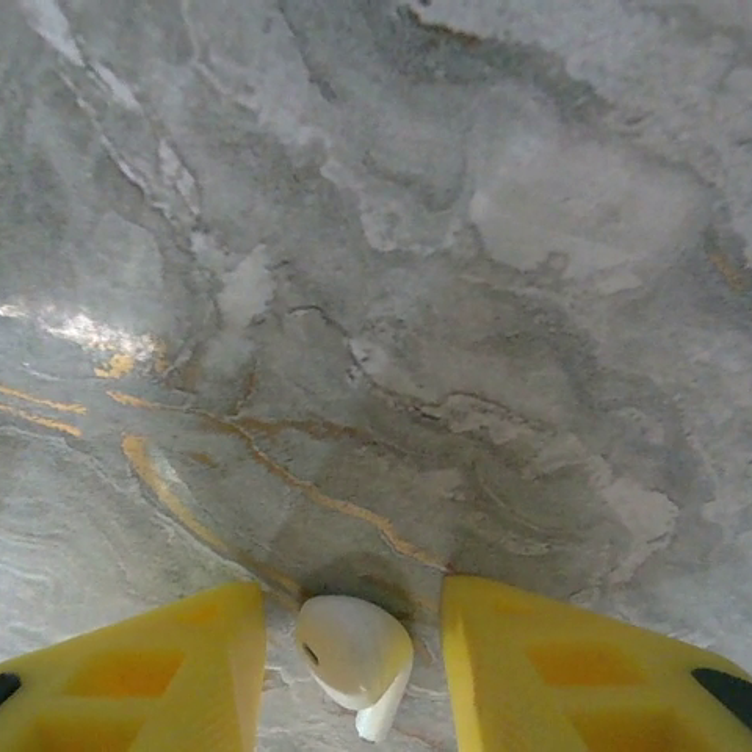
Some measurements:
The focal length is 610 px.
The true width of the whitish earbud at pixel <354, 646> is 1.5 cm.
